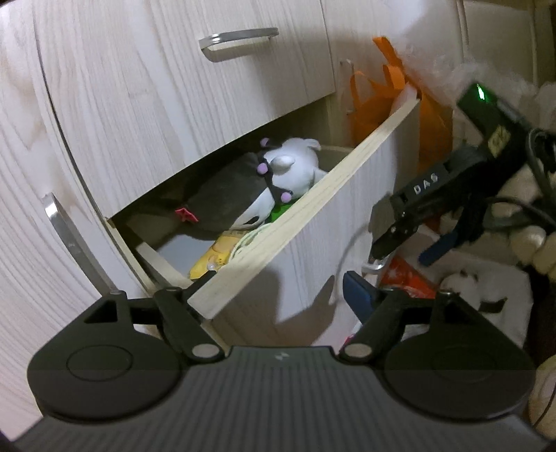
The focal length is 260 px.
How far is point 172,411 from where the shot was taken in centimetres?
4.0

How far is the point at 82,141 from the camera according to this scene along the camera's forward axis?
14.8 cm

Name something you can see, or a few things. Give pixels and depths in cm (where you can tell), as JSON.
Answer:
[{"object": "orange bag", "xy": [382, 97]}, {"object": "yellow packet", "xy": [218, 257]}, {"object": "white plush", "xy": [298, 163]}, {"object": "light wood drawer", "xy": [312, 223]}, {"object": "metal handle", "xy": [239, 38]}, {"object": "fluffy white toy", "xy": [479, 285], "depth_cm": 38.2}]

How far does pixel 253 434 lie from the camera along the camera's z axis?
37mm

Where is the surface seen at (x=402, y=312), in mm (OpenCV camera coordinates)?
(43, 32, 85)

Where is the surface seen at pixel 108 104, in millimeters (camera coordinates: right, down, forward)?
(-143, -97, 155)

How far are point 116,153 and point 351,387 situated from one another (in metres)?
0.222

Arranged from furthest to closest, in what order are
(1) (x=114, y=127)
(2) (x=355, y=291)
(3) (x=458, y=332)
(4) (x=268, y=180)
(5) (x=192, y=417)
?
(4) (x=268, y=180)
(1) (x=114, y=127)
(2) (x=355, y=291)
(3) (x=458, y=332)
(5) (x=192, y=417)

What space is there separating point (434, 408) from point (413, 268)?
0.482m

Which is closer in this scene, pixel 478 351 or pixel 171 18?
pixel 478 351

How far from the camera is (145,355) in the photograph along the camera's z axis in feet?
0.181

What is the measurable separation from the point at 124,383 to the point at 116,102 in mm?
206

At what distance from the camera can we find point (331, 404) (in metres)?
0.044

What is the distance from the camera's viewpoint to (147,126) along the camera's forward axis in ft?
0.622

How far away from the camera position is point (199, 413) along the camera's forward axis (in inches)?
1.58

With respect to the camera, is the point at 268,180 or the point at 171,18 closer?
the point at 171,18

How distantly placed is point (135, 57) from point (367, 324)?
24.5 cm

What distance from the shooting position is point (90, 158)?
158 mm
